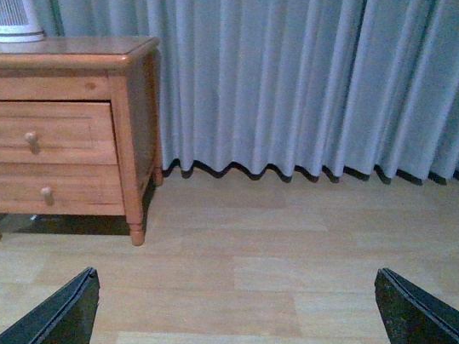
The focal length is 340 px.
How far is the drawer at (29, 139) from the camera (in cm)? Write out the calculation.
Physical span ~ 14.1 cm
Edges: (29, 162), (30, 102)
Span in the image = sqrt((30 - 29)**2 + (162 - 102)**2) = 60 px
Distance from the camera = focal length * physical span / span in the image = 340 * 14.1 / 60 = 79.9 cm
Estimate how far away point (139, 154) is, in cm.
87.6
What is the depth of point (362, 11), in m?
0.978
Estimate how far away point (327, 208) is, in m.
1.165
